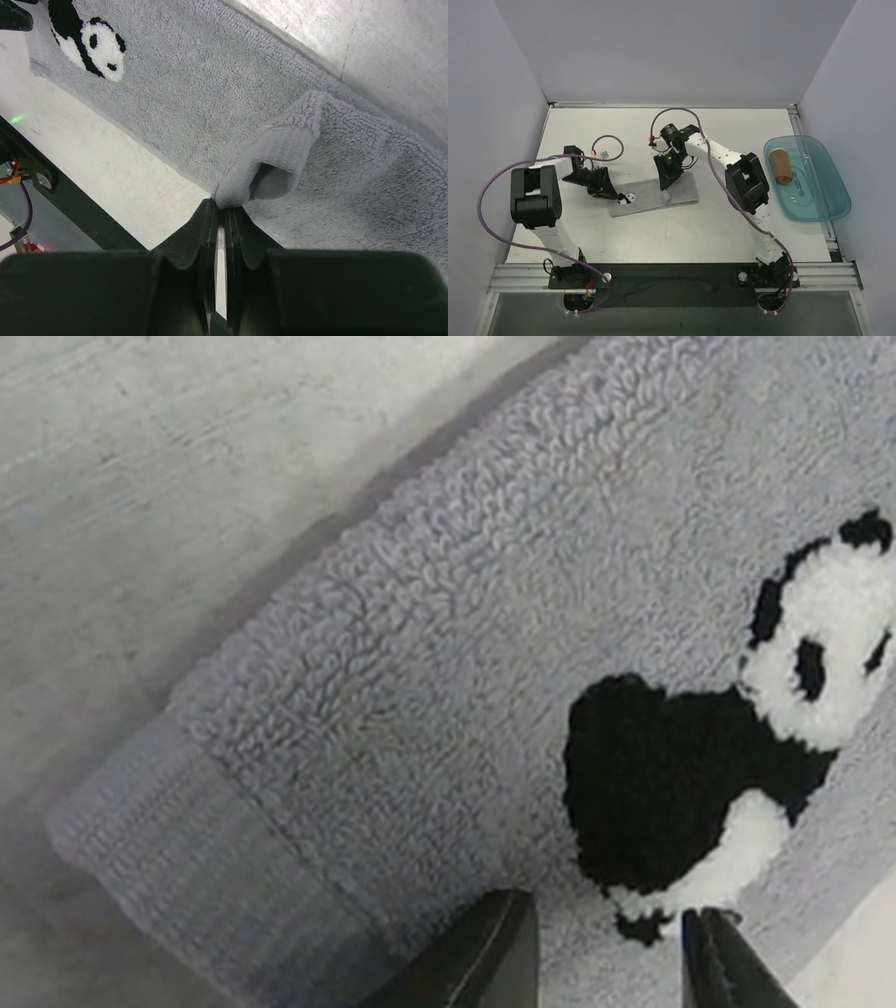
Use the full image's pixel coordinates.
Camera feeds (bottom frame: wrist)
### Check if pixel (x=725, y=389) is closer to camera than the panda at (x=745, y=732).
Yep.

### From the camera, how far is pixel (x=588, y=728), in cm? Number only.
14.9

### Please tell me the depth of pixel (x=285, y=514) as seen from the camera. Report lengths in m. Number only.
0.120

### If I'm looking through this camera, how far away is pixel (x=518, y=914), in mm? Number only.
136

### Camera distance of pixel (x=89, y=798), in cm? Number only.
11.7

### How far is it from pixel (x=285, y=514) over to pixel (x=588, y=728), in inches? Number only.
1.9

